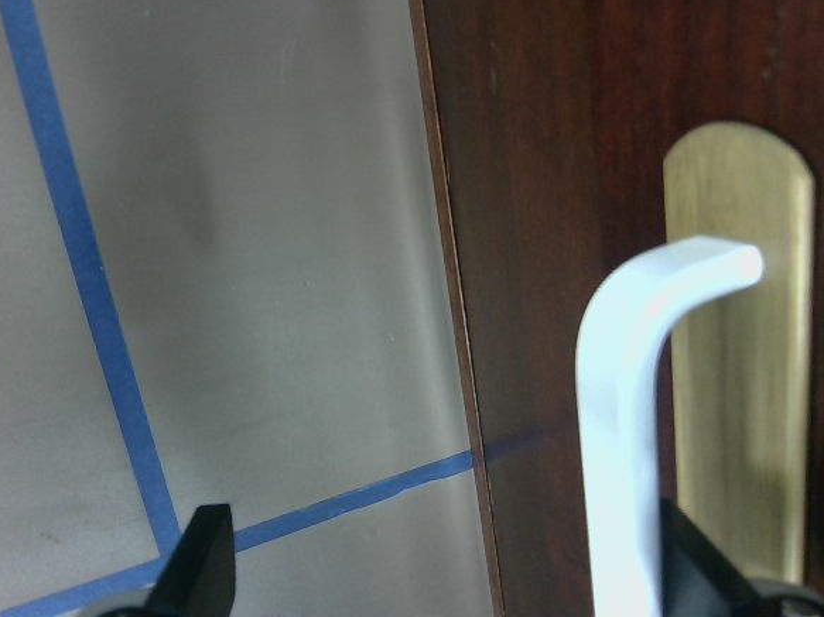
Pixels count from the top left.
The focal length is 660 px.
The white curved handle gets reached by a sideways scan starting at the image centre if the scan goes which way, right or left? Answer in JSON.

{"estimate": "right"}

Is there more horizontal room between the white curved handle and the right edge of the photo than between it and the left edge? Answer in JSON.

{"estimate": "no"}

